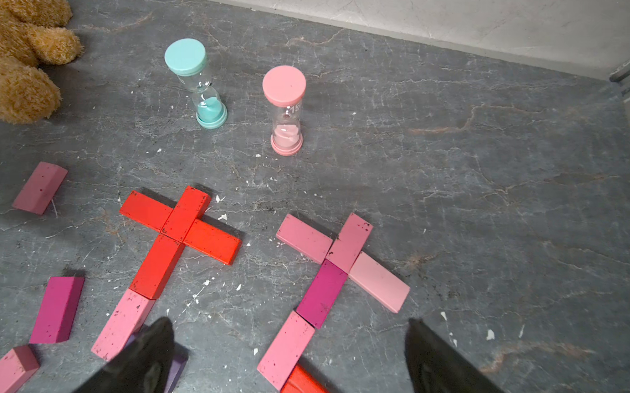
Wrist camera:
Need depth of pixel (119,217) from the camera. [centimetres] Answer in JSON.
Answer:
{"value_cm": 27.5}
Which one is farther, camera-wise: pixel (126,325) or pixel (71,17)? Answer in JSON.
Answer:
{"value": "pixel (71,17)"}
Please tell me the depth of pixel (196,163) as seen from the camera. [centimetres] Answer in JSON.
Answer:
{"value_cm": 30.7}
